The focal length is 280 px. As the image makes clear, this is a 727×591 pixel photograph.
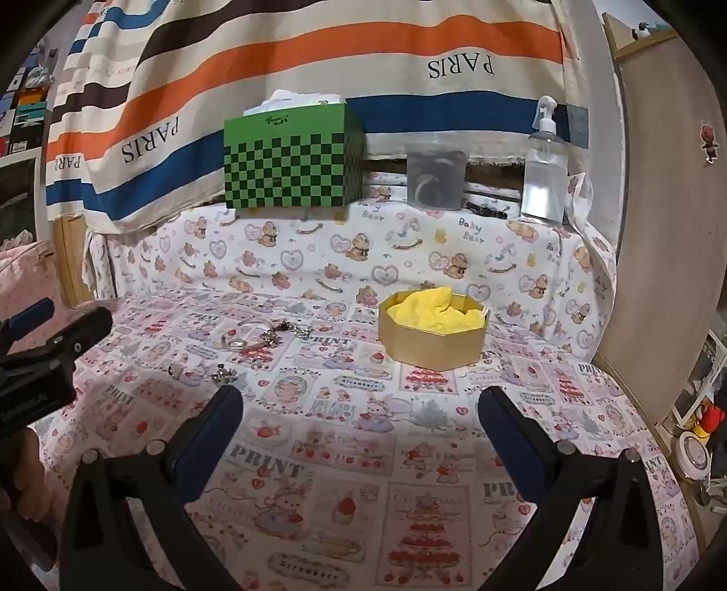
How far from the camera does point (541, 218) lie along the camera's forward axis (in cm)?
35.0

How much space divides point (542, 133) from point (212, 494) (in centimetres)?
53.9

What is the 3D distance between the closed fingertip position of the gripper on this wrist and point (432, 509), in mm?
98

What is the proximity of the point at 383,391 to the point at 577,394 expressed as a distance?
0.726ft

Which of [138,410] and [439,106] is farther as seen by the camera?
[439,106]

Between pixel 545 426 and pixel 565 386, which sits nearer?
pixel 545 426

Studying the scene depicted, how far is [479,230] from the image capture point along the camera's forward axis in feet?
1.055

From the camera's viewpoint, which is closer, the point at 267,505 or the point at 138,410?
the point at 267,505

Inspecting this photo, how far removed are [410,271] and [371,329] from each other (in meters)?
0.095

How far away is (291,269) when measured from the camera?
0.388 m

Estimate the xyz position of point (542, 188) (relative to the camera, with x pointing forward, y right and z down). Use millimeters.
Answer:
(325, 271, -177)

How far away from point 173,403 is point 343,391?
0.507ft

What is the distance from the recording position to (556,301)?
317 mm

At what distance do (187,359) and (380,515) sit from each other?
0.785 ft

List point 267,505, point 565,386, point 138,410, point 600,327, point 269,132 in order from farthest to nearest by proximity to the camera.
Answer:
point 600,327
point 269,132
point 565,386
point 138,410
point 267,505

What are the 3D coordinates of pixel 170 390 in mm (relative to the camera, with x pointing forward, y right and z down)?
(205, -178, 78)

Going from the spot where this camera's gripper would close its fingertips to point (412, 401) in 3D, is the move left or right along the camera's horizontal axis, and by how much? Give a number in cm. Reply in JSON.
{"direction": "right", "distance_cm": 4.2}

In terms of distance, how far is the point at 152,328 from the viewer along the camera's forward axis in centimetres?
30.2

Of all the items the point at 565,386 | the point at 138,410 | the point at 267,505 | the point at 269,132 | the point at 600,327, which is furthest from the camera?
the point at 600,327

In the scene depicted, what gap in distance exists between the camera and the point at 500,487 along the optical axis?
5.57 inches

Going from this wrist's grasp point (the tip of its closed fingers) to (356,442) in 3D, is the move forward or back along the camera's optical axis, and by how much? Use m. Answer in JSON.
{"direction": "forward", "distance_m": 0.054}

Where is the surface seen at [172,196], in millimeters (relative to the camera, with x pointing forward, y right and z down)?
(363, -318, -186)

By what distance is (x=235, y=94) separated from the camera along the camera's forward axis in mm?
313

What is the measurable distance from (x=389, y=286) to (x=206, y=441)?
0.330 m

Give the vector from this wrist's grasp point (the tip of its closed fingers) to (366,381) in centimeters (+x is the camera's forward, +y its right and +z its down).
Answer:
(11.7, 0.4, 3.1)

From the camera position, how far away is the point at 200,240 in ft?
1.305

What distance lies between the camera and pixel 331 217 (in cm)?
35.2
